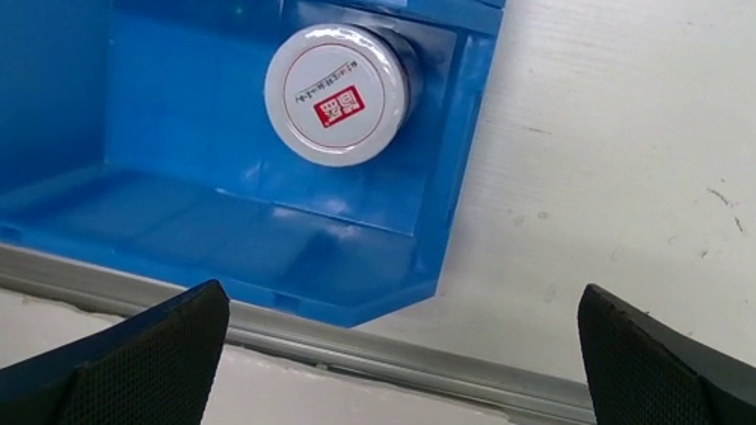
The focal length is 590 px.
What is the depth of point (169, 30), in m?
0.347
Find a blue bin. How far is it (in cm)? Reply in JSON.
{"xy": [112, 140], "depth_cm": 37.1}
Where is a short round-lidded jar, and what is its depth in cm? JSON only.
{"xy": [343, 83], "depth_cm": 25.1}
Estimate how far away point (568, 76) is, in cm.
33.4
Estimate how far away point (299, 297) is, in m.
0.271
